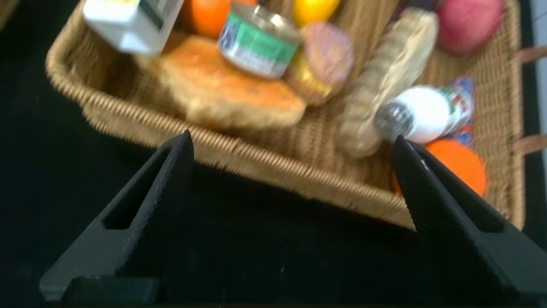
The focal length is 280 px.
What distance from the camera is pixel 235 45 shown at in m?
0.209

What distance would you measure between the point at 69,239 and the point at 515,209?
38.7 centimetres

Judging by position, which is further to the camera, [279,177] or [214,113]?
[279,177]

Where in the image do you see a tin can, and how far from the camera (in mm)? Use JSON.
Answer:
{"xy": [256, 38], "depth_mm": 205}

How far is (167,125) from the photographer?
0.617 feet

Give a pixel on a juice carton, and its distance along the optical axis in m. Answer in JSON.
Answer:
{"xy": [132, 21], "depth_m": 0.180}

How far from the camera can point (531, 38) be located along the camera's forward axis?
44.0cm

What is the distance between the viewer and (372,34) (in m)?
0.348

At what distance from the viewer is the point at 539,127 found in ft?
1.283

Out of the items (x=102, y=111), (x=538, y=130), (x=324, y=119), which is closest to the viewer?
(x=102, y=111)

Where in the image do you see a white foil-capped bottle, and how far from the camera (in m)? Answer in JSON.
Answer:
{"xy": [423, 114], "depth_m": 0.236}

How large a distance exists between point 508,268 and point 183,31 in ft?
0.854

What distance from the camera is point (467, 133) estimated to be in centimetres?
30.4

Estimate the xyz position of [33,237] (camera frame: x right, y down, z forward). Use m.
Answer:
(-0.178, 0.060, 0.206)

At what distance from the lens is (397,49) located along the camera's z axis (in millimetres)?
255

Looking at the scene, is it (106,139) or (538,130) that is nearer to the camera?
(106,139)

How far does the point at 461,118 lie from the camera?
278mm

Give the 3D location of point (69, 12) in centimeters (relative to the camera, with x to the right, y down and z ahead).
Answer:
(-18.9, -13.5, 25.7)

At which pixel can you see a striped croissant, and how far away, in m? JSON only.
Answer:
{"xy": [389, 73], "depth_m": 0.255}

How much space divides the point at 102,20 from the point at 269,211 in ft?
0.642

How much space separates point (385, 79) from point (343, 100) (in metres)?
0.042
